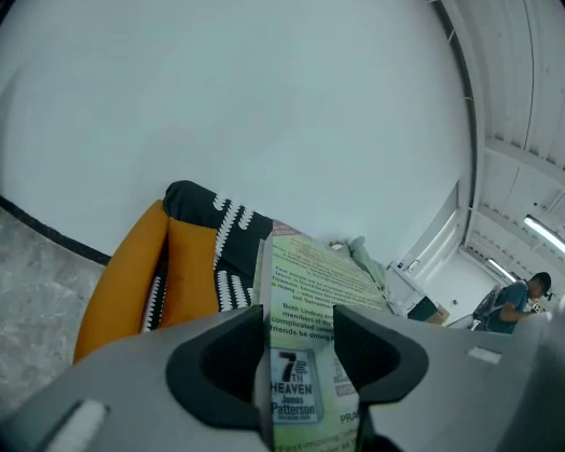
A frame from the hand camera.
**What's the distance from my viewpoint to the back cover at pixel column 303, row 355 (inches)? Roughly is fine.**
Looks like 3 inches.

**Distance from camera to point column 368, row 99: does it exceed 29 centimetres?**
yes

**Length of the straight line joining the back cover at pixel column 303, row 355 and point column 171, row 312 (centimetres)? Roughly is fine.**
Roughly 42 centimetres.

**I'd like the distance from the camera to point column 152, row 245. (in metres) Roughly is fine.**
Somewhere near 0.40 metres.

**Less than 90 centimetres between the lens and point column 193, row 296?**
yes

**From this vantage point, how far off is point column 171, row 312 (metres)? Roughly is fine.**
It's about 0.35 metres away.

